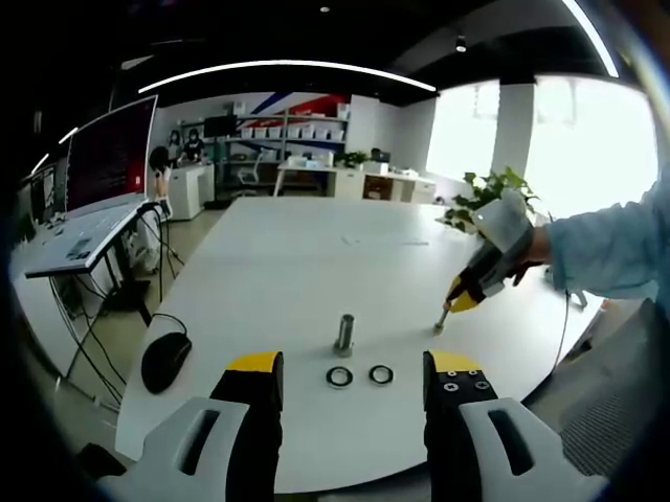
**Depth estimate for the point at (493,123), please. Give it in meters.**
2.37 m

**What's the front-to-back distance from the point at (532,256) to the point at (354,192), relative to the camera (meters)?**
2.88 m

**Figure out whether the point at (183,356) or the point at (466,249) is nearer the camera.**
the point at (183,356)

